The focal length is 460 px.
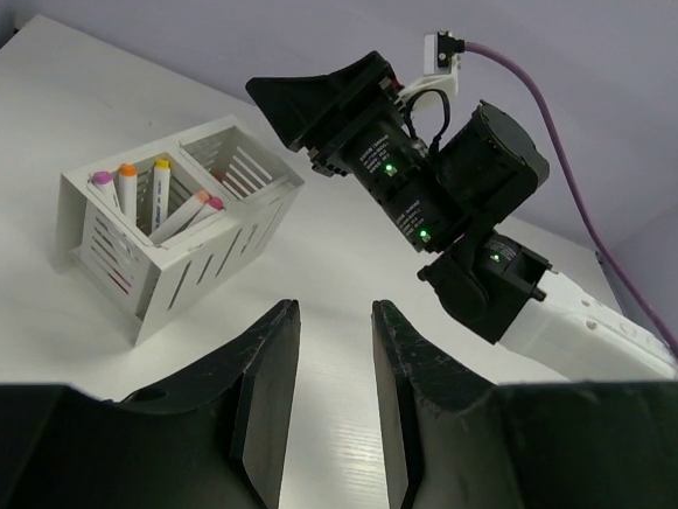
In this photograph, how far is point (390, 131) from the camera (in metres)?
0.338

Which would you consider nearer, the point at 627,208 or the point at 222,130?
the point at 222,130

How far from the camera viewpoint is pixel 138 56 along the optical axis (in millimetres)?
669

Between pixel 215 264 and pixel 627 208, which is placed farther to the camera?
pixel 627 208

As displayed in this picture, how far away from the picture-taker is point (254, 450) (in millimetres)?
89

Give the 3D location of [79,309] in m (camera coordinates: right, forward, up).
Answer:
(-0.232, 0.412, -0.050)

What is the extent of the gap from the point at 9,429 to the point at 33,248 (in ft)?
1.540

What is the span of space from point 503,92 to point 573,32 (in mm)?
130

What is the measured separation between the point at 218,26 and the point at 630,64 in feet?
2.096

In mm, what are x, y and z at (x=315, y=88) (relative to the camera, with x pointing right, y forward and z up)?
(-17, 346, 126)

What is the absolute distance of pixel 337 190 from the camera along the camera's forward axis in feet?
2.225

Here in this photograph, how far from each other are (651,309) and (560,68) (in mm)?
538

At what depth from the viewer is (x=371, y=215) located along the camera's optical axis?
2.235ft

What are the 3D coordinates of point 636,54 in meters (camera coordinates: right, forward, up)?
(0.466, 0.696, 0.313)

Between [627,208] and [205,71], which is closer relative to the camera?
[205,71]

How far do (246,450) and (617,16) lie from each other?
0.808 metres

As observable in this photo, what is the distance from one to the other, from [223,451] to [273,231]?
1.515 ft

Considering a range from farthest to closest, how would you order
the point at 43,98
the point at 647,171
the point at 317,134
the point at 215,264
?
the point at 647,171 → the point at 43,98 → the point at 215,264 → the point at 317,134

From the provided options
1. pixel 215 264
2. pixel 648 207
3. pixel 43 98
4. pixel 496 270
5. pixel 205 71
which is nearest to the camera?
pixel 496 270

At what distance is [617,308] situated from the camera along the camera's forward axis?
911 millimetres

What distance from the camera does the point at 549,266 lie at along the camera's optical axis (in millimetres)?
357

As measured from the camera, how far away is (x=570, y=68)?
0.714 metres

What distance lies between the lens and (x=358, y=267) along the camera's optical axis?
23.76 inches
